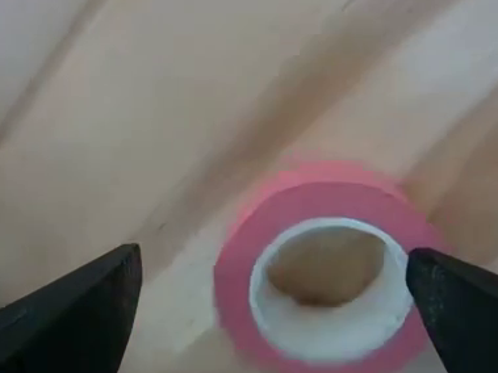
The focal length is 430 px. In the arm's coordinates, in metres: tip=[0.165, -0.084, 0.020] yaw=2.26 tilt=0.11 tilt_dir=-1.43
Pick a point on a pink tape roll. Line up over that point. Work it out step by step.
Pink tape roll: pixel (322, 280)
Where the gripper would land: (279, 255)
Offset right in the image ≈ 0.015 m
Offset up in the image ≈ -0.021 m
Image right, in the arm's axes = (cos(yaw), sin(yaw)) = (cos(2.26), sin(2.26)) = (-0.636, 0.772)
Image up, in the arm's axes = (-sin(yaw), cos(yaw)) = (-0.772, -0.636)
Move = offset right × image right + offset up × image up = 0.015 × (-0.636, 0.772) + (-0.021) × (-0.772, -0.636) = (0.007, 0.025) m
New position = tip + move = (0.165, -0.084) + (0.007, 0.025) = (0.172, -0.059) m
Length of the move = √(0.007² + 0.025²) = 0.026 m
Lined up before moving (within 0.02 m)? 0.026 ≥ 0.02, so no
